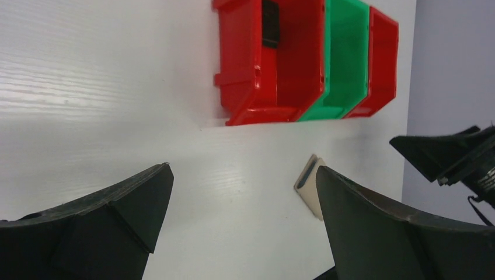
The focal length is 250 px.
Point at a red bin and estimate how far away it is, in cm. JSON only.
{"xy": [268, 80], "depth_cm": 36.9}
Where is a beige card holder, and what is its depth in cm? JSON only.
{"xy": [304, 186], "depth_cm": 43.6}
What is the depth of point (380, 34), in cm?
47.2
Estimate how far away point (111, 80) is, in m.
0.238
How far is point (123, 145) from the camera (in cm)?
24.9
